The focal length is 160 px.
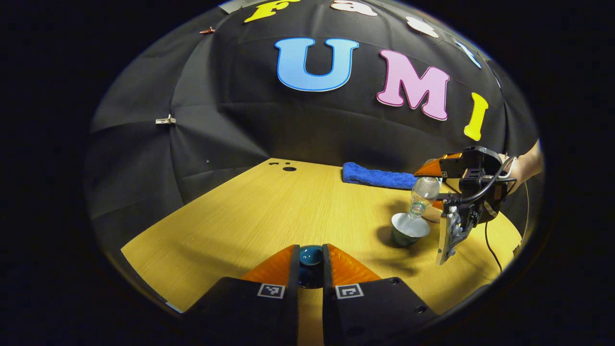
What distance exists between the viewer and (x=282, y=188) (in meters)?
0.443

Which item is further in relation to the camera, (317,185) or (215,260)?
(317,185)

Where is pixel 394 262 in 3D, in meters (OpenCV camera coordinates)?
(0.140, 0.161, 0.178)

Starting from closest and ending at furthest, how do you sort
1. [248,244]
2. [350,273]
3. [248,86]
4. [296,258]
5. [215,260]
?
1. [350,273]
2. [296,258]
3. [215,260]
4. [248,244]
5. [248,86]

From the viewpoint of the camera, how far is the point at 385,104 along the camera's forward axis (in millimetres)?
498

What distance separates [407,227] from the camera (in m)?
0.218

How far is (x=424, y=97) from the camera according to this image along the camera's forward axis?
0.428m

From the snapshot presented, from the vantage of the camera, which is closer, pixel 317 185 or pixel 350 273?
pixel 350 273

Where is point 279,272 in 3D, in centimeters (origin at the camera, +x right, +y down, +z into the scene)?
(-1.9, 7.8, 8.6)

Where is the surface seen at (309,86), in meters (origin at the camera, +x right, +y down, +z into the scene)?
(0.007, -0.390, 0.502)

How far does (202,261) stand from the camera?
152 mm

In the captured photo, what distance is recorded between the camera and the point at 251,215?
0.296 m

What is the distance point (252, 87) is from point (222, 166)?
1.492 feet

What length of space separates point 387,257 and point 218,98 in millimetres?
871

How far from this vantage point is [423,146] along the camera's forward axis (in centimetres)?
54.1

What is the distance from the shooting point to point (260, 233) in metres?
0.245

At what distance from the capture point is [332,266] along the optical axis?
0.093 meters

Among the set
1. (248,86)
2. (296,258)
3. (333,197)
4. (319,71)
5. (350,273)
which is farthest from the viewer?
(248,86)

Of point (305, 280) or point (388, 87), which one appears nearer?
point (305, 280)

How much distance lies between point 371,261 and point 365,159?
1.745 ft

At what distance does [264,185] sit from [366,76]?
0.603 metres

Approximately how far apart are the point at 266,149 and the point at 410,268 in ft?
2.416

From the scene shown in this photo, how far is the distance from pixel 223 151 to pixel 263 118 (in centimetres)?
27.0
